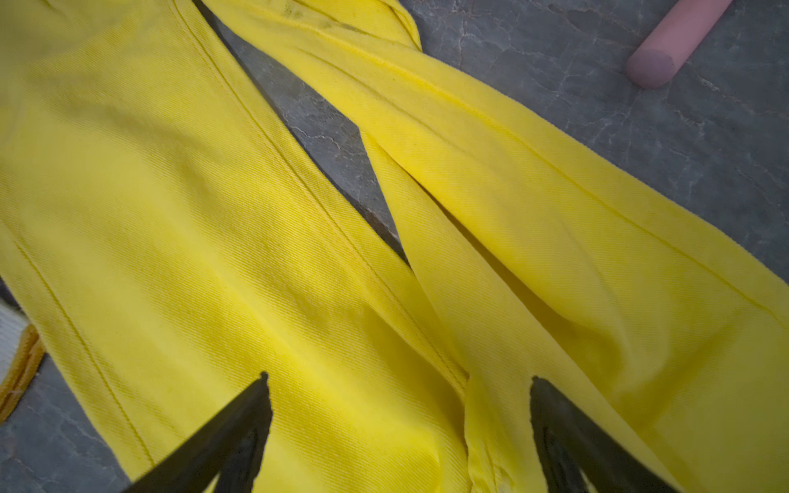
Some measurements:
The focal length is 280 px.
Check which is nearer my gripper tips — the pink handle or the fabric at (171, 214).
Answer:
The fabric
